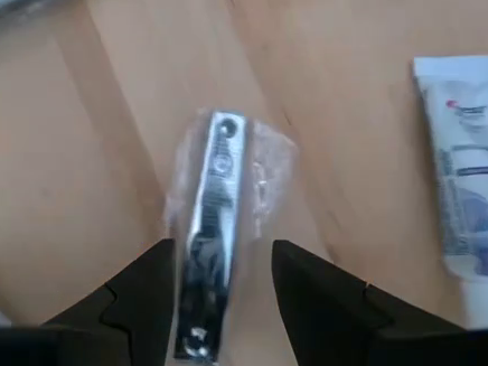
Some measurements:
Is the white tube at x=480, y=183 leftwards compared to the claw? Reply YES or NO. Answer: NO
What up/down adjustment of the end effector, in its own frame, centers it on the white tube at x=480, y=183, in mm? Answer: 18 millimetres up
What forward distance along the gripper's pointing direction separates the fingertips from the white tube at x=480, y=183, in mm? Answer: Approx. 20 millimetres
